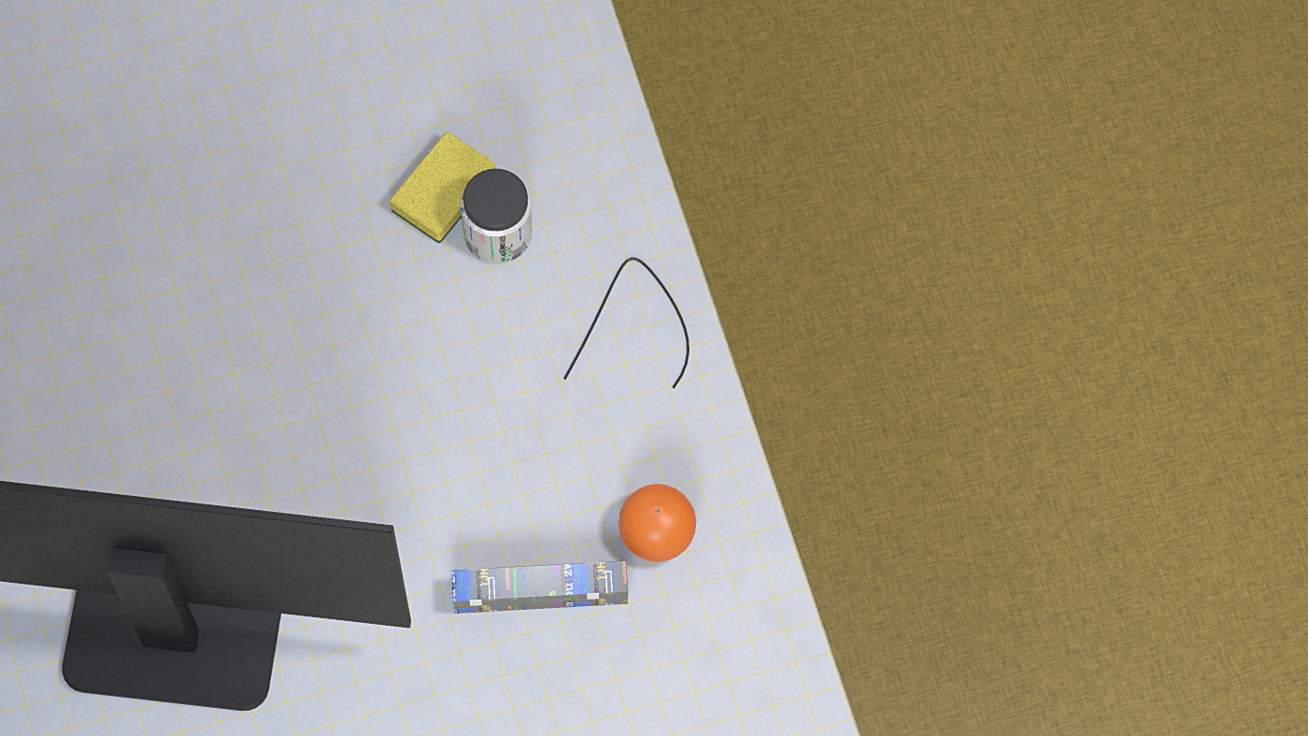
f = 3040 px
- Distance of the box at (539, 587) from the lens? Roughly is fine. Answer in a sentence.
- The depth is 321cm.
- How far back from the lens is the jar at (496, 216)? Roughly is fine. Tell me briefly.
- 330cm, roughly.
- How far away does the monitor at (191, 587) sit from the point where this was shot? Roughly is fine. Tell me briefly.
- Maybe 308cm.
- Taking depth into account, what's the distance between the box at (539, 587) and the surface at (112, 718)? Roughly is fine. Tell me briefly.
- About 47cm.
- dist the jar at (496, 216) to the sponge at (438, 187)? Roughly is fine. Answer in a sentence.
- It comes to 12cm.
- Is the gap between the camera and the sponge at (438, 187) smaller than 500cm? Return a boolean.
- true
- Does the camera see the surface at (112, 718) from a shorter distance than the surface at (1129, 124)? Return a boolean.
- true
